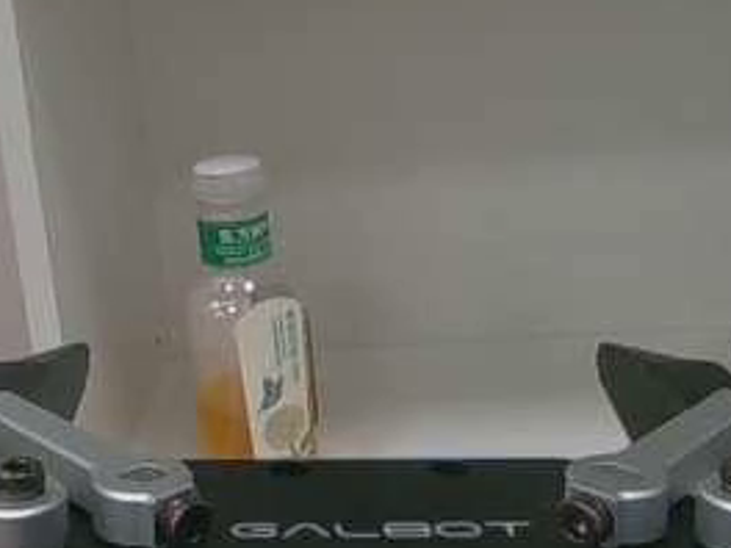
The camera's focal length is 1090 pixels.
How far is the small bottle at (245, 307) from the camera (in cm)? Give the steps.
True span ~ 6.4 cm
Edges: (189, 313), (299, 302)
Apparent span = sqrt((299 - 189)**2 + (313 - 302)**2) = 111 px
Depth = focal length * true span / apparent span = 1090 * 6.4 / 111 = 62.8 cm
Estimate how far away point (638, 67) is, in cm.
78.1
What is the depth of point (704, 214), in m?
0.80
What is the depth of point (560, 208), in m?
0.81
